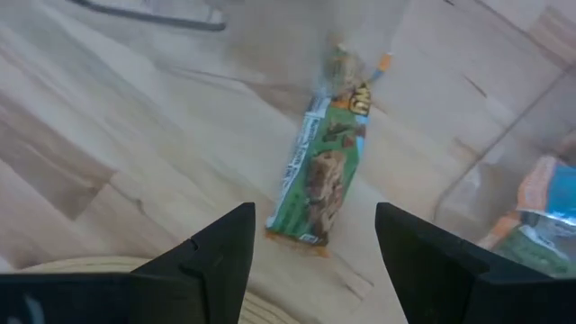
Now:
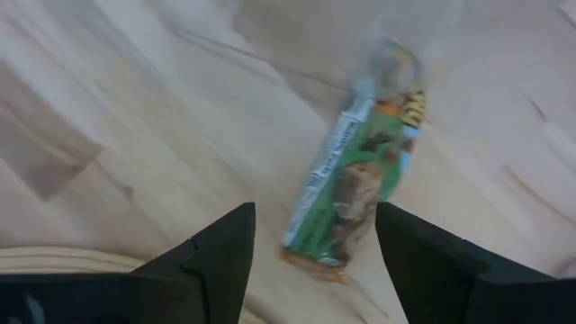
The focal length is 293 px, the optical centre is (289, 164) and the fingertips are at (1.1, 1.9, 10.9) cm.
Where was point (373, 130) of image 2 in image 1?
[331, 123]
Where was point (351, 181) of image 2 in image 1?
[320, 168]
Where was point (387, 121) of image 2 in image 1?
[341, 113]
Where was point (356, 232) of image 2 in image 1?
[329, 210]
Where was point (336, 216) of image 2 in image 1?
[309, 198]
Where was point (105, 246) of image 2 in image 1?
[123, 251]
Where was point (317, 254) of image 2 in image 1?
[296, 232]
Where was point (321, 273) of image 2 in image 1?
[305, 249]
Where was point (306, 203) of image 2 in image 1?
[284, 191]
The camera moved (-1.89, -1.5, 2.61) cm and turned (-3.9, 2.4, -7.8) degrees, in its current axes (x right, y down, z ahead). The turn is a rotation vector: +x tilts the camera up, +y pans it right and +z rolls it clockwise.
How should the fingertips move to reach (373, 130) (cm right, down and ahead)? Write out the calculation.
In image 1: (331, 123)
Lens distortion: small
Corrected for the turn = (331, 123) rotated by (3.9, -2.4, 7.8) degrees = (326, 108)
Shift in x = 326 - 373 = -47 px
Pixels from centre = 326 - 289 = 37 px
Depth = (focal length * move right - pixels from centre * move ahead) / shift = (293 * (-1.89) - 37 * 2.61) / (-47) = (-553.77 - 96.57) / (-47) = -650.34 / (-47) = 13.8 cm
Right of the camera = (x - centre x) * depth / focal length = (373 - 289) * 13.8 / 293 = 4.0 cm
Down from the camera = (y - centre y) * depth / focal length = (130 - 164) * 13.8 / 293 = -1.6 cm
From the fingertips = (right, down, depth) - fingertips = (4.0, -1.6, 13.8) - (1.1, 1.9, 10.9) = (2.9, -3.5, 2.9) cm
Between the fingers? no
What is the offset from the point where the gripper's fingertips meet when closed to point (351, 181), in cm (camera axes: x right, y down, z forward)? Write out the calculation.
In image 1: (320, 168)
Lens distortion: small
Corrected for the turn = (320, 168) rotated by (3.9, -2.4, 7.8) degrees = (308, 151)
Shift in x = 308 - 351 = -43 px
Pixels from centre = 308 - 289 = 19 px
Depth = (focal length * move right - pixels from centre * move ahead) / shift = (293 * (-1.89) - 19 * 2.61) / (-43) = (-553.77 - 49.59) / (-43) = -603.36 / (-43) = 14.0 cm
Right of the camera = (x - centre x) * depth / focal length = (351 - 289) * 14.0 / 293 = 3.0 cm
Down from the camera = (y - centre y) * depth / focal length = (181 - 164) * 14.0 / 293 = 0.8 cm
From the fingertips = (right, down, depth) - fingertips = (3.0, 0.8, 14.0) - (1.1, 1.9, 10.9) = (1.9, -1.1, 3.1) cm
Between the fingers? no
